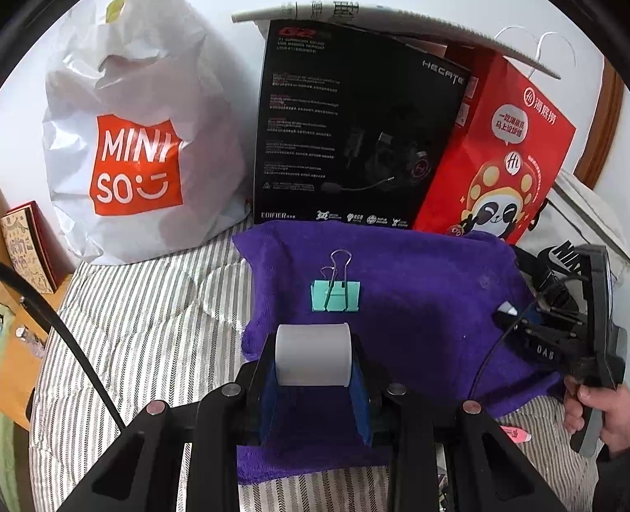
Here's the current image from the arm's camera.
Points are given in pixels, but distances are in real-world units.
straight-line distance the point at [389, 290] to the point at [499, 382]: 15.8 centimetres.
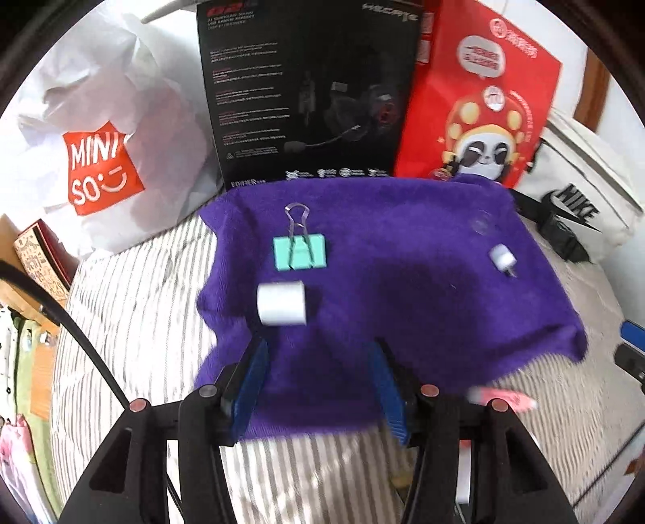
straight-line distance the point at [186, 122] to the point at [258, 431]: 26.2 centimetres.
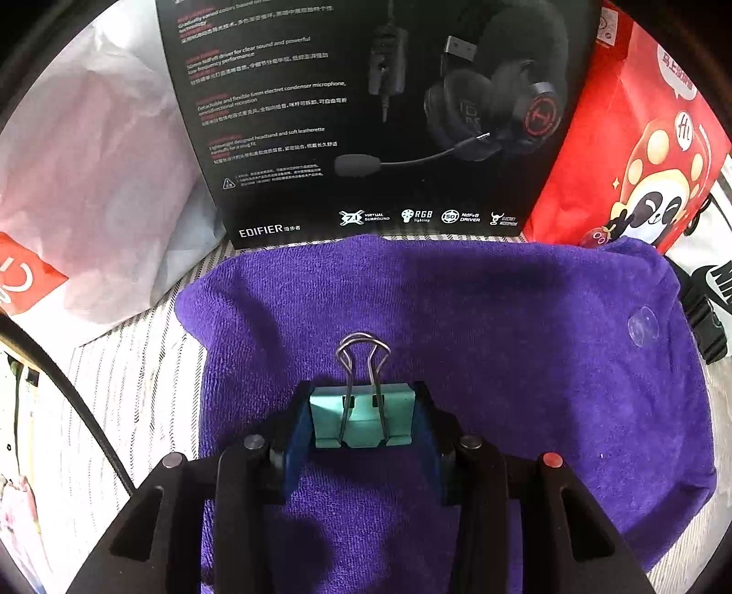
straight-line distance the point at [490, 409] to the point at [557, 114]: 16.5 centimetres.
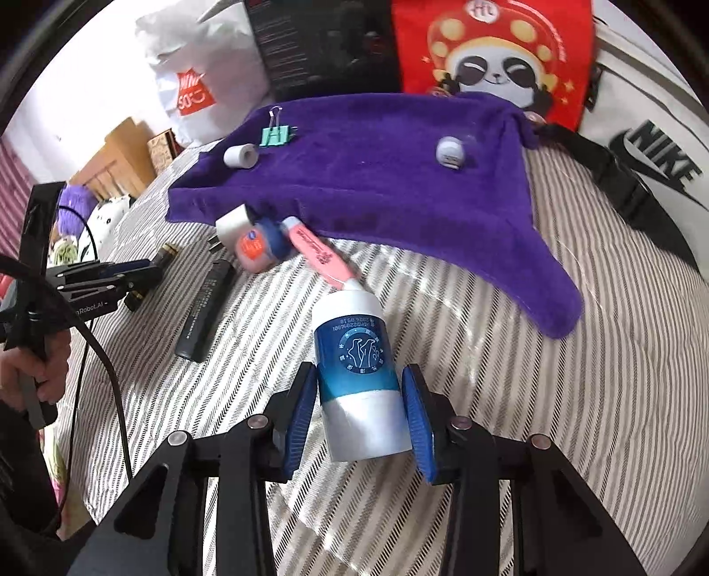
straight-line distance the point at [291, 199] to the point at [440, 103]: 21.2 centimetres.
